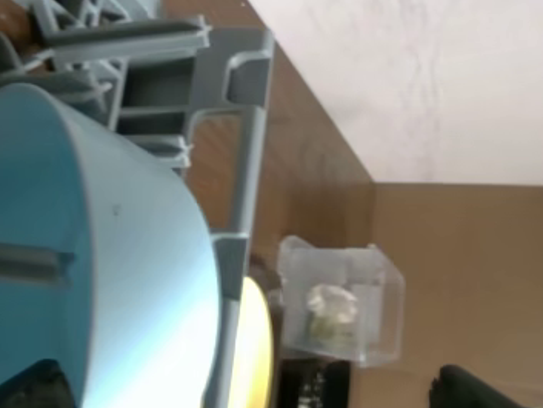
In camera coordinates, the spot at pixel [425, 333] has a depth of 106.1 centimeters.
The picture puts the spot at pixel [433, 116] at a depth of 73.8 centimeters.
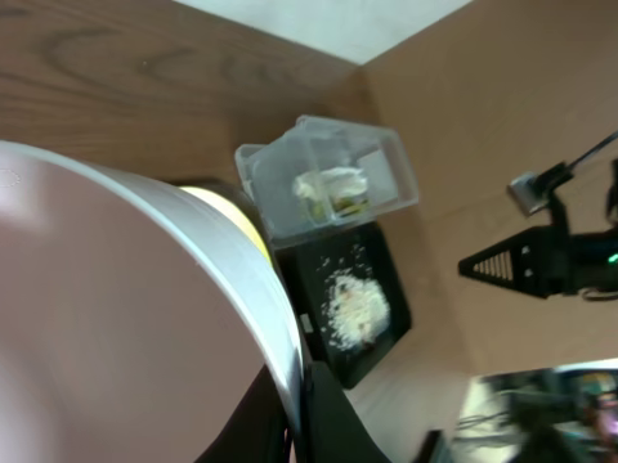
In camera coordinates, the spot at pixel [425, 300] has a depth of 89.6 centimeters.
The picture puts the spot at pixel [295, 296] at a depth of 50.1 centimeters.
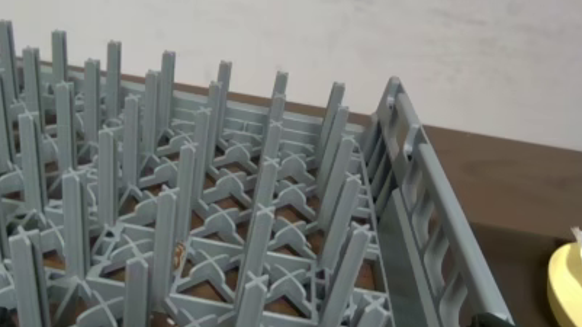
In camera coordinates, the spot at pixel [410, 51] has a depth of 59.9 centimeters.
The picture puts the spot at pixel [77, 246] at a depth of 26.4 centimeters.
